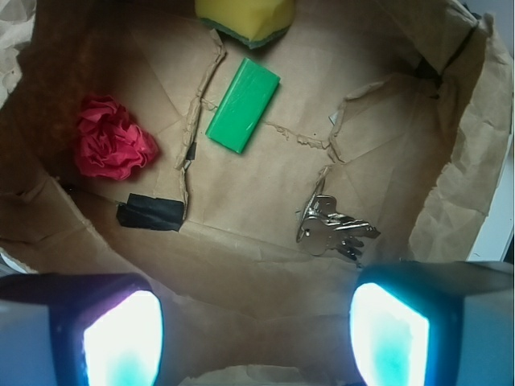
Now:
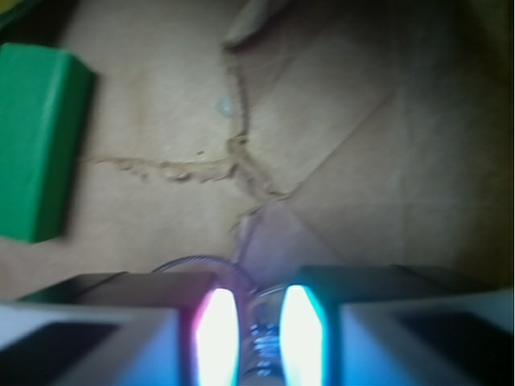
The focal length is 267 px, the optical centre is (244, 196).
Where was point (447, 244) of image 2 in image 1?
[402, 201]
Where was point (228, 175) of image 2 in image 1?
[324, 148]
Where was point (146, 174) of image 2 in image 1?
[288, 137]
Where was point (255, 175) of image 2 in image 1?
[335, 151]
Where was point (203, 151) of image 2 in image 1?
[315, 134]
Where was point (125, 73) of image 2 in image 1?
[292, 88]
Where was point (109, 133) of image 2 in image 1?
[277, 113]
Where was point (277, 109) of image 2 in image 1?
[353, 126]
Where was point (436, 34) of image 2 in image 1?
[429, 117]
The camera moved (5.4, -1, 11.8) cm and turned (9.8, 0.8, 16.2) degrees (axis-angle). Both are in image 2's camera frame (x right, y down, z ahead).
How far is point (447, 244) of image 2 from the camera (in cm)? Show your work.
Same point in image 1: (402, 201)
Lens distortion: too large to triangulate
Estimated depth ≈ 7.7 cm
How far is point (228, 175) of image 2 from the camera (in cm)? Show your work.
Same point in image 1: (324, 148)
Lens distortion: small
Corrected for the turn = (324, 148) rotated by (-9.8, -0.8, -16.2) degrees = (308, 174)
Disparity in x = 308 - 228 = 80 px
Pixels from centre = 308 - 244 = 64 px
Depth = (focal length * move right - pixels from centre * move ahead) / disparity = (267 * 5.4 - 64 * 11.8) / 80 = (1441.8 - 755.2) / 80 = 686.6 / 80 = 8.6 cm
